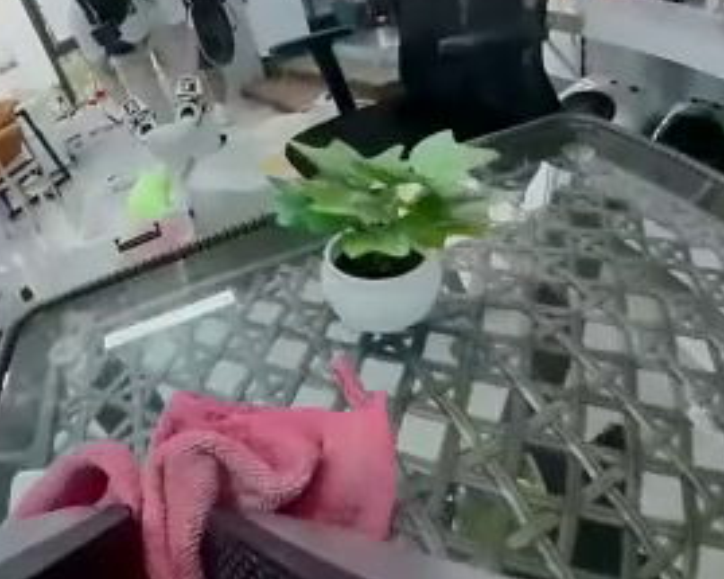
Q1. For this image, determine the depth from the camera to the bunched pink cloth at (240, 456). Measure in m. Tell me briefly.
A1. That's 0.096m.

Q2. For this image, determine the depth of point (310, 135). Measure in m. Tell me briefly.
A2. That's 1.053m.

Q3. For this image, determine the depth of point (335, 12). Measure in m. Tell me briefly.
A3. That's 3.579m.

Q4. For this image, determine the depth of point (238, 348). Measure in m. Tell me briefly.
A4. That's 0.246m.

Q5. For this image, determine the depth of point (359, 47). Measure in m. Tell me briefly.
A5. That's 3.154m.

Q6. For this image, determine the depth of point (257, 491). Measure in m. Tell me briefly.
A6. That's 0.094m.

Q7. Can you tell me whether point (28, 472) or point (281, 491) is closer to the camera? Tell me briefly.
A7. The closer one is point (281, 491).

